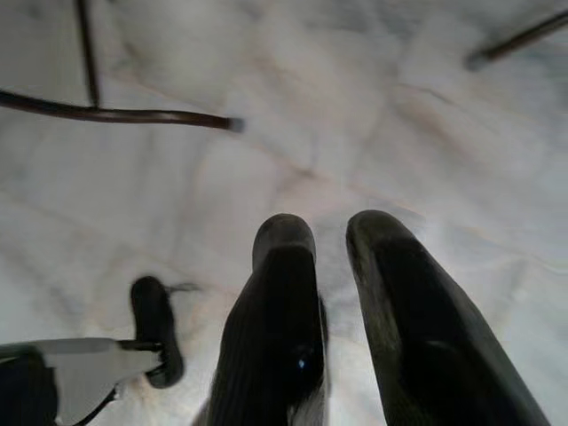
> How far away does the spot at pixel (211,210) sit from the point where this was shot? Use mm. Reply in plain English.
656 millimeters, roughly.
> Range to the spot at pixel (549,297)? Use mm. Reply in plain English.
The camera is 592 millimeters from the spot at pixel (549,297).
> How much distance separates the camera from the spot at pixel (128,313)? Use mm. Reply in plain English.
Close to 663 millimeters.
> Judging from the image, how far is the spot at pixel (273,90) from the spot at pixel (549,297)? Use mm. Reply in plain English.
I get 591 millimeters.
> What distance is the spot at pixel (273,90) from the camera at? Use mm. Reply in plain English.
The camera is 671 millimeters from the spot at pixel (273,90).
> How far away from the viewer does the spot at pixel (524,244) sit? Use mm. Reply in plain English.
Looks like 599 millimeters.
